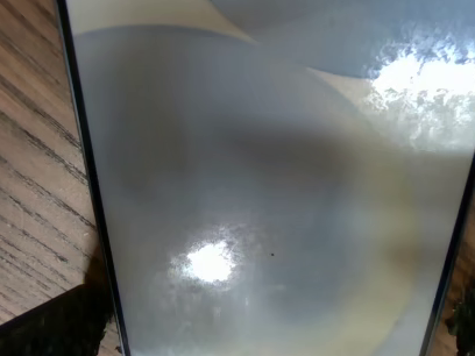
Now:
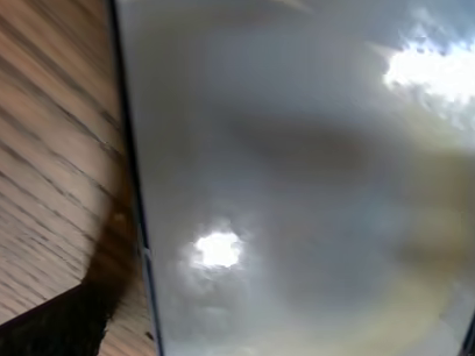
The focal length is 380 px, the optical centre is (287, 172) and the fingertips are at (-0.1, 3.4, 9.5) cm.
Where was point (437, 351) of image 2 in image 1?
out of view
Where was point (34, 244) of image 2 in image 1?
[2, 263]
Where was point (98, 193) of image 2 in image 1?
[65, 213]
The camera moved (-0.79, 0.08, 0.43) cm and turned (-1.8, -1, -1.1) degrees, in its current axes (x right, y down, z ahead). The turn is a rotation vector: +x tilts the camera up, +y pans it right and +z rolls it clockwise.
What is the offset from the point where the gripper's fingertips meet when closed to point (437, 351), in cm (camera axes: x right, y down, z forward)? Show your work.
Match in image 1: out of view, so can't triangulate
Depth ≈ 9.3 cm
Right of the camera = (x - centre x) × depth / focal length = (437 - 287) × 9.3 / 380 = 3.7 cm
Down from the camera = (y - centre y) × depth / focal length = (351 - 172) × 9.3 / 380 = 4.4 cm
From the fingertips = (right, down, depth) - fingertips = (3.7, 4.4, 9.3) - (-0.1, 3.4, 9.5) = (3.8, 1.0, -0.2) cm
Between the fingers? maybe
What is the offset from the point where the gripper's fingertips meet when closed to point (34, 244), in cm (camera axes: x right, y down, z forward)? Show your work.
Match in image 1: (2, 263)
Lens distortion: small
Without the rotation = (2, 263) rotated by (1.8, 1, 1.1) degrees = (13, 244)
Shift in x = 13 - 34 = -21 px
Pixels from centre = 13 - 287 = -274 px
Depth = (focal length × move right - pixels from centre × move ahead) / shift = (380 × (-0.79) - (-274) × 0.43) / (-21) = (-300.2 - (-117.82)) / (-21) = -182.38 / (-21) = 8.7 cm
Right of the camera = (x - centre x) × depth / focal length = (34 - 287) × 8.7 / 380 = -5.8 cm
Down from the camera = (y - centre y) × depth / focal length = (244 - 172) × 8.7 / 380 = 1.6 cm
From the fingertips = (right, down, depth) - fingertips = (-5.8, 1.6, 8.7) - (-0.1, 3.4, 9.5) = (-5.7, -1.8, -0.8) cm
Between the fingers? no
